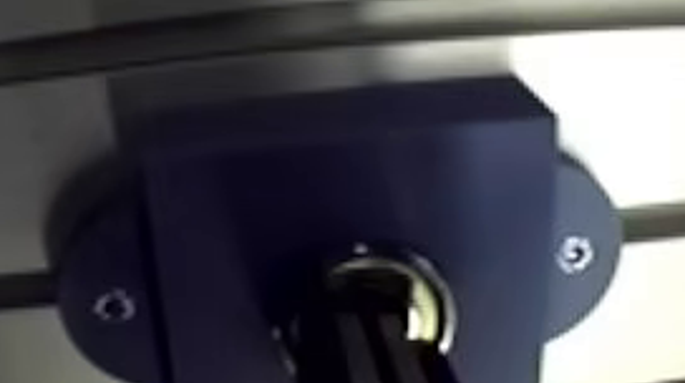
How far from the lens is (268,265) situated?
17.6 centimetres

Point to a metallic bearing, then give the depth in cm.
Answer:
[414, 293], 17.9 cm

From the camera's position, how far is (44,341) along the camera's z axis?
0.20 metres

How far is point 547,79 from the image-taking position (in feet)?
0.64

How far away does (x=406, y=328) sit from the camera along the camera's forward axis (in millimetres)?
177

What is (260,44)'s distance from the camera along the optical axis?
0.19 meters

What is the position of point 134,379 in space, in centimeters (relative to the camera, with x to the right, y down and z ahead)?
(-4.3, 3.9, 19.6)

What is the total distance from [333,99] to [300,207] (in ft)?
0.08

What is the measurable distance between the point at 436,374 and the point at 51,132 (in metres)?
0.09

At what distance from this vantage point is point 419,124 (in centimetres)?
17.2

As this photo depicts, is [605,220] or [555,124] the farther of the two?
[605,220]

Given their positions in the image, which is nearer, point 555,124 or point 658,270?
point 555,124

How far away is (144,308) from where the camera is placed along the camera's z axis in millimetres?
190

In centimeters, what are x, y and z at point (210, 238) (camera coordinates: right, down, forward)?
(-2.4, 0.8, 17.2)

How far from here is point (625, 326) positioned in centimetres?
22.4

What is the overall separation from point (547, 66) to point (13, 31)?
10.6 cm

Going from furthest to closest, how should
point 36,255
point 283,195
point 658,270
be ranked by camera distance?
point 658,270 → point 36,255 → point 283,195

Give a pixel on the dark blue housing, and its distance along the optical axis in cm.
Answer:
(237, 217), 17.1 cm
